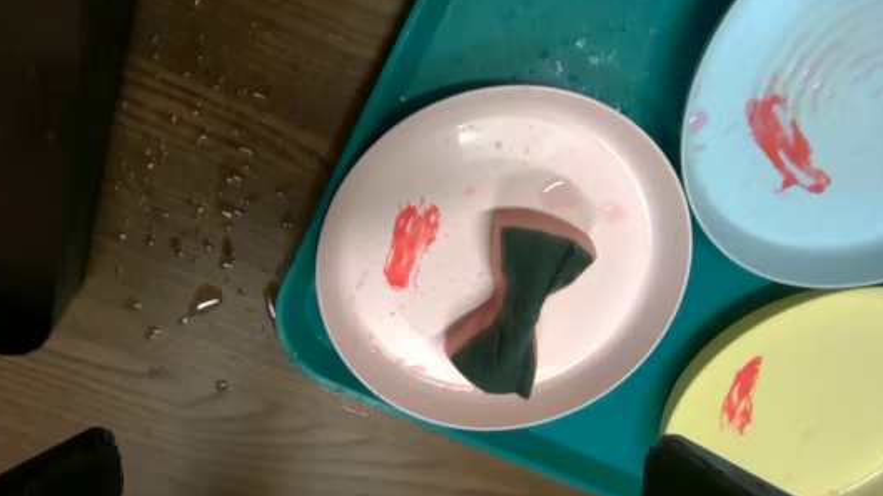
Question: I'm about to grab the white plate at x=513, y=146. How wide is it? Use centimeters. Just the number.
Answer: 18.6

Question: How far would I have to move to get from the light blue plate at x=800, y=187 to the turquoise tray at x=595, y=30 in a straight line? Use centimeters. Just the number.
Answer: 13.4

